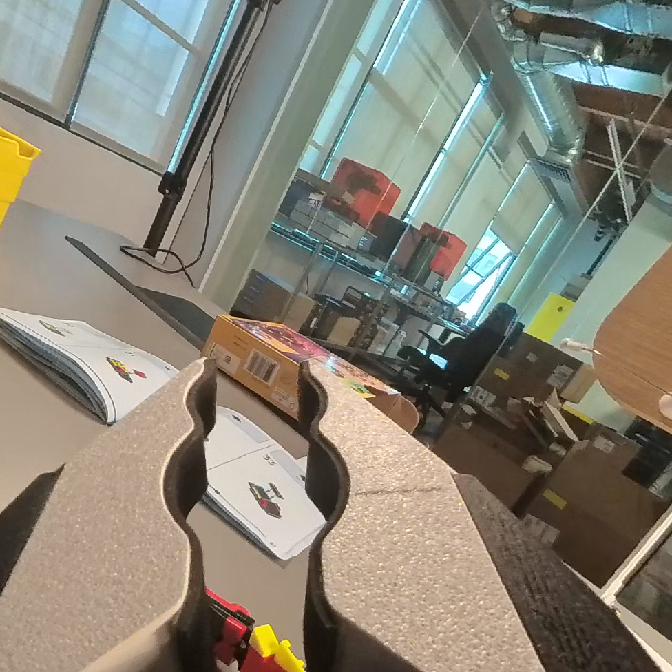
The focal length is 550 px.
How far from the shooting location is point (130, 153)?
3.296 meters

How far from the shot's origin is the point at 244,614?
0.190 m

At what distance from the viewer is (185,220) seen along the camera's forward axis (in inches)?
146.95

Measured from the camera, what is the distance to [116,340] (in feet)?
1.382

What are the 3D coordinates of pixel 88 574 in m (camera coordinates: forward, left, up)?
(0.069, 0.035, -0.033)

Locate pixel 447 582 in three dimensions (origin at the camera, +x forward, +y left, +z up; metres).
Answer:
(0.074, -0.014, -0.034)

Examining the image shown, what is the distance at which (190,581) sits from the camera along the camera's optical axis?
6.9 cm

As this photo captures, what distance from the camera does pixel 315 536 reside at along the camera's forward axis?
1.023 ft

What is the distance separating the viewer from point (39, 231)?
66.1 centimetres

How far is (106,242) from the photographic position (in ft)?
2.598

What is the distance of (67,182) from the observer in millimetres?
3043
